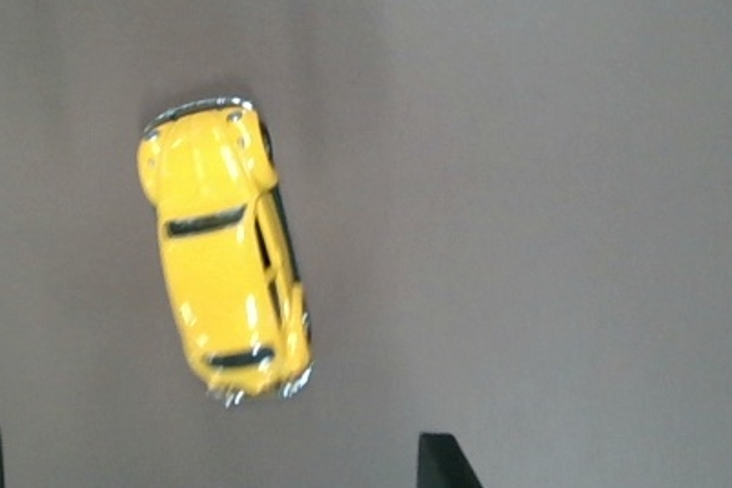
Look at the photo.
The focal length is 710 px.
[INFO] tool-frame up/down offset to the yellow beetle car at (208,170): 5.7 centimeters up
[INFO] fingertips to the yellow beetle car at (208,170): 10.1 centimeters
